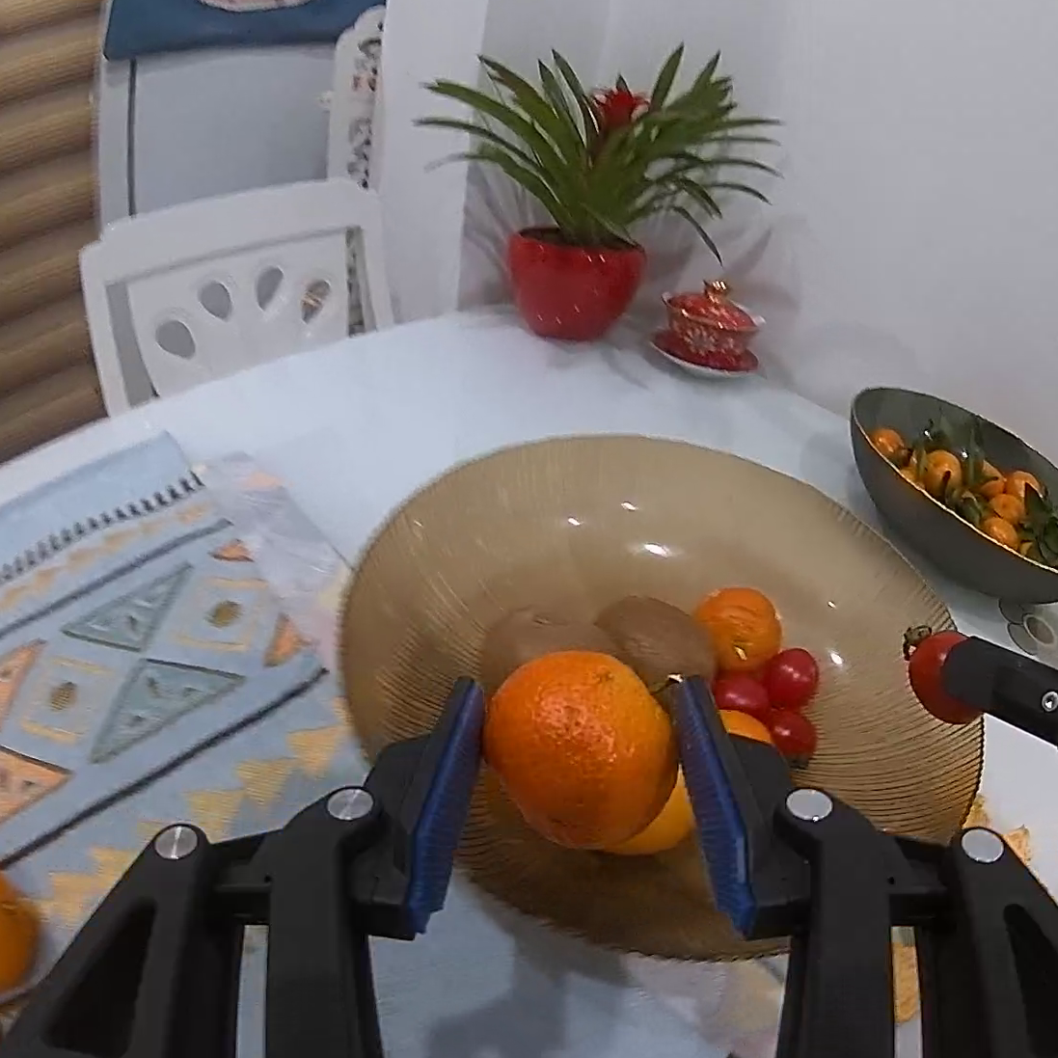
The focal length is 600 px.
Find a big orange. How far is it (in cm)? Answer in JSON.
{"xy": [579, 742], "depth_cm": 10.6}
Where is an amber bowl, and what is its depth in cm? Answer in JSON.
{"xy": [557, 524], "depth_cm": 32.0}
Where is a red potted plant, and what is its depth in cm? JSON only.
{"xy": [611, 158], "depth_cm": 49.0}
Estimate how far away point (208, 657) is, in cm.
24.3
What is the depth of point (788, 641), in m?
0.30
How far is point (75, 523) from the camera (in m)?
0.30
